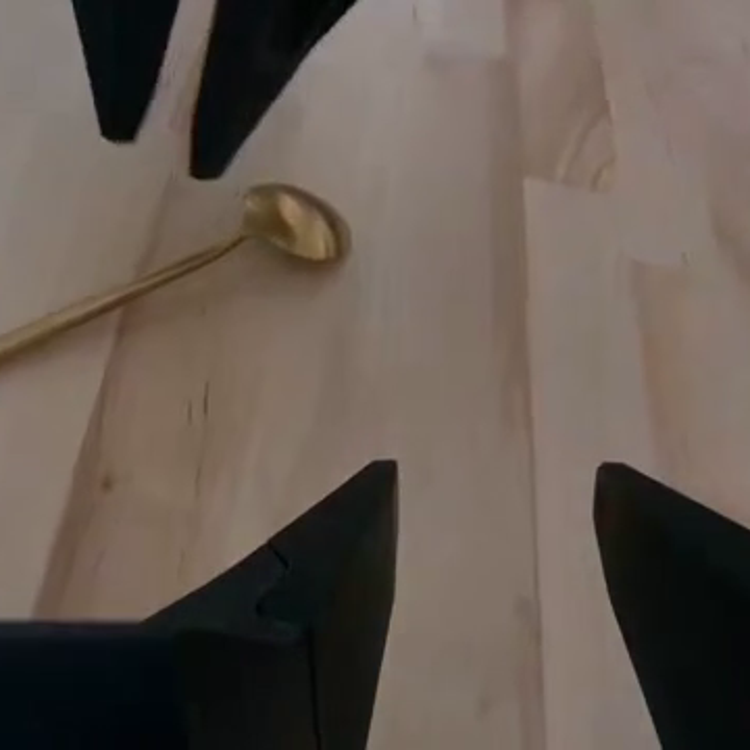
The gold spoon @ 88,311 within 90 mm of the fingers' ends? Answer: No
